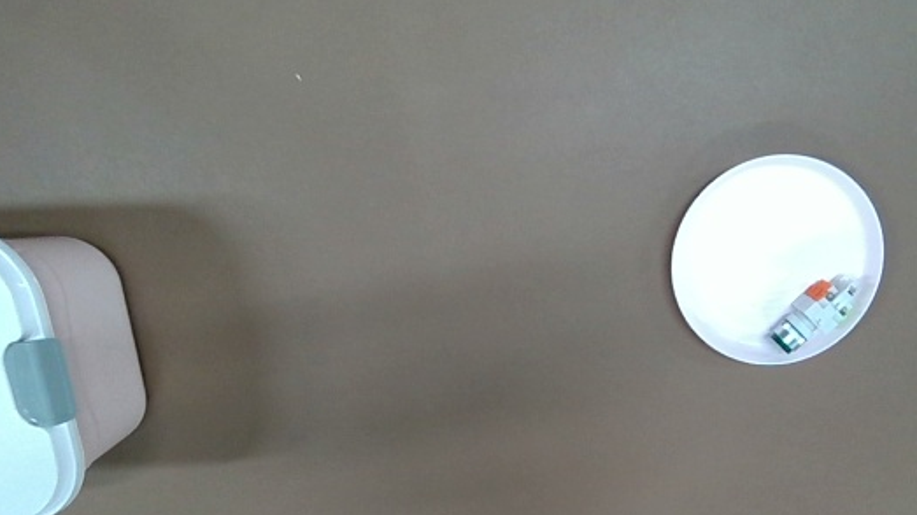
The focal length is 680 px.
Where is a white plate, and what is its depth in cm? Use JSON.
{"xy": [746, 235], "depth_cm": 59.7}
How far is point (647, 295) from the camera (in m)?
0.618
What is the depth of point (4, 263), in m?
0.471
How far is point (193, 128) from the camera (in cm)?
58.6
